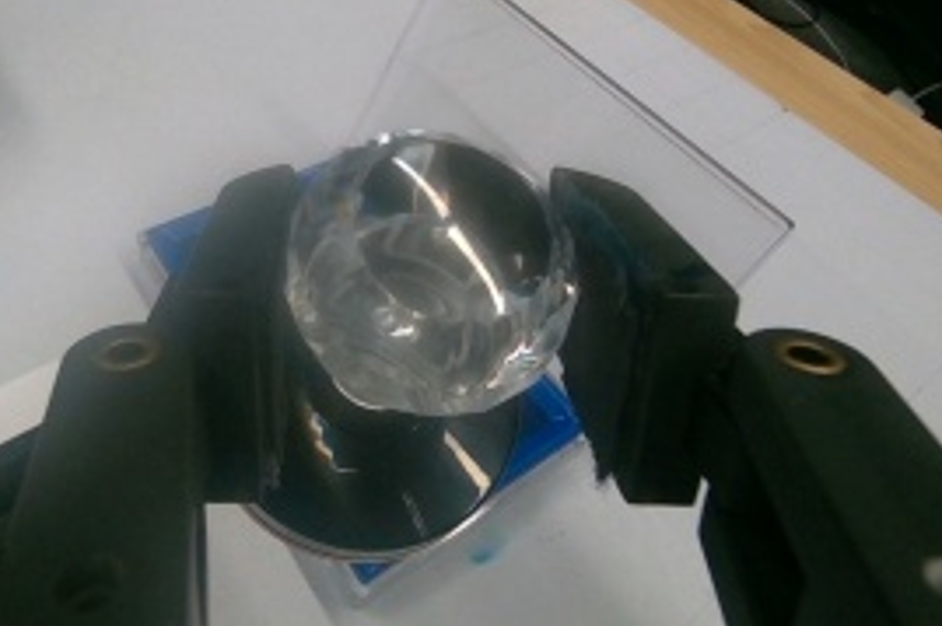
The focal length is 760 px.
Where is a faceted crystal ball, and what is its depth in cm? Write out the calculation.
Pixel: (428, 288)
Opposite edges: (411, 409), (450, 136)
Size in the image = √((450 - 411)² + (409 - 136)²) = 276 px
Actual size ≈ 3.5 cm
Distance = focal length · actual size / size in the image = 760 · 3.5 / 276 = 9.6 cm
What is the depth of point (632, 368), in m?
0.08
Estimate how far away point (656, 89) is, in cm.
37.5
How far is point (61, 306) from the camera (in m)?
0.25
